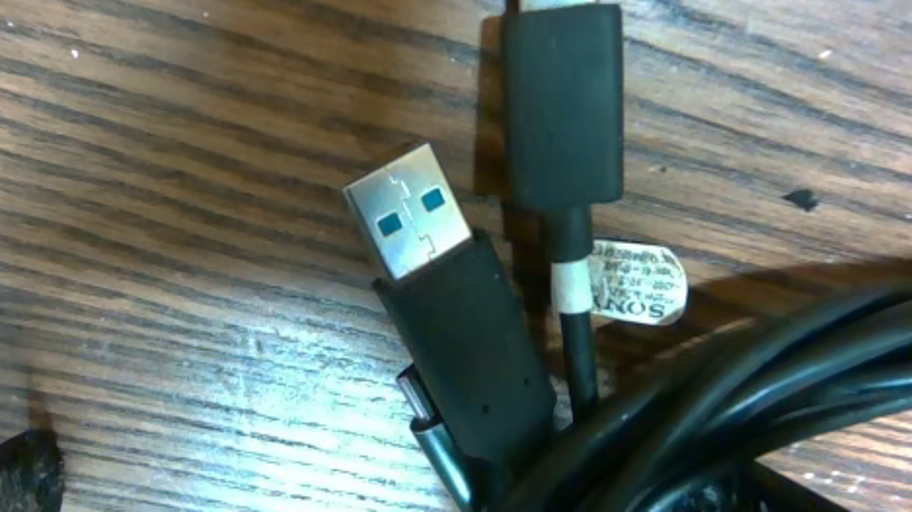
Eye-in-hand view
If the USB-C plug near column 560, row 67 is dragged toward the USB-A plug near column 416, row 224, which side of the USB-C plug near column 560, row 67 trails, right or left? right
If you crop this photo from the top edge downward, is the USB-A plug near column 416, row 224 the last of the two to be cut away, compared with the USB-C plug near column 560, row 67? yes
Suppose the USB-A plug near column 416, row 224 gets packed so it sits right over the USB-C plug near column 560, row 67. In the photo, does the USB-A plug near column 416, row 224 move right or left? right
If you spun the picture half a turn, which of the USB-C plug near column 560, row 67 or the USB-A plug near column 416, row 224 would sit higher in the frame? the USB-A plug
